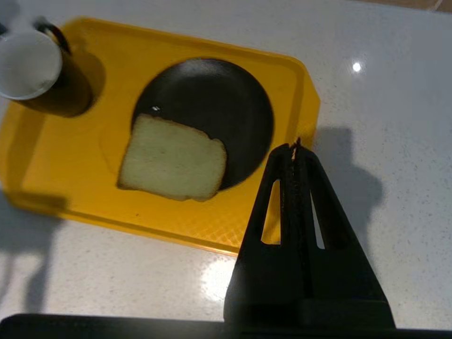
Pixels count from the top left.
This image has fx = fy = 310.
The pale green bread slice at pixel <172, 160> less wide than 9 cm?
no

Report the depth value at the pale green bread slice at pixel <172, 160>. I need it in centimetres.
Somewhere near 40.4 cm.

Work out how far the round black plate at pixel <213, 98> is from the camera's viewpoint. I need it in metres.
It's 0.438 m away.

